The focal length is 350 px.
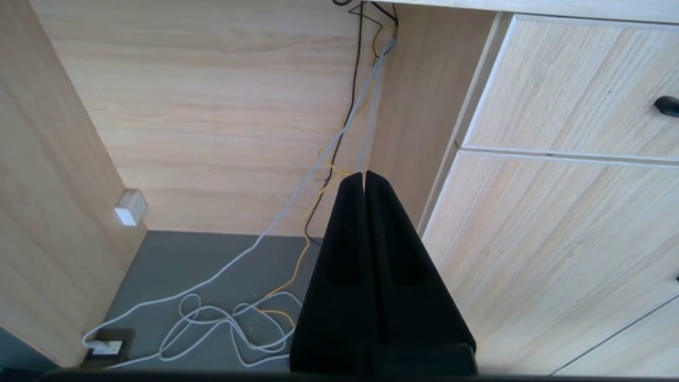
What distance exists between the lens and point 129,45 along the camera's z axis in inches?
29.43

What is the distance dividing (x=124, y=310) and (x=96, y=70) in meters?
0.66

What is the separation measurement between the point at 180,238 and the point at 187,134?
419 millimetres

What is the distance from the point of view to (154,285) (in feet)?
3.50

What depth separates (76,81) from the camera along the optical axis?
0.81m

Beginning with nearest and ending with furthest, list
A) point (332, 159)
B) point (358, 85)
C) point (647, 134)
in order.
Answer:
point (647, 134)
point (358, 85)
point (332, 159)

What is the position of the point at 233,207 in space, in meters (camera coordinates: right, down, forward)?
(-0.327, 0.025, 1.095)

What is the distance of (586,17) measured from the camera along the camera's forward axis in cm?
27.1

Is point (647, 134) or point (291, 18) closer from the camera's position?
point (647, 134)

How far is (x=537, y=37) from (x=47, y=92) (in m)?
0.92

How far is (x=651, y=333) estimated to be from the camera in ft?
2.35

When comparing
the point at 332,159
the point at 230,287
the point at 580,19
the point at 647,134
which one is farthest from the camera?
the point at 230,287

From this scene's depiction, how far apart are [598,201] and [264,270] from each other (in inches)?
36.03

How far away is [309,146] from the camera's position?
918 millimetres

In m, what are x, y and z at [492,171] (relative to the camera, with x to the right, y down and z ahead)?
(0.167, -0.031, 0.385)

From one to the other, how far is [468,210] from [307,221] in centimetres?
75.6

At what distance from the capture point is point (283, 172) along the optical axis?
0.98m

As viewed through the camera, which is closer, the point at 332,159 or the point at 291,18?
the point at 291,18

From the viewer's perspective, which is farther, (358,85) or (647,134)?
(358,85)

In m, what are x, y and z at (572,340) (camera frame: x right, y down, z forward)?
(0.486, 0.293, 0.738)

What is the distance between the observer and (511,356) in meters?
0.81

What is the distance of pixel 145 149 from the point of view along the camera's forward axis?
942 millimetres

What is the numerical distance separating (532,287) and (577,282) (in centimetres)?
7.1
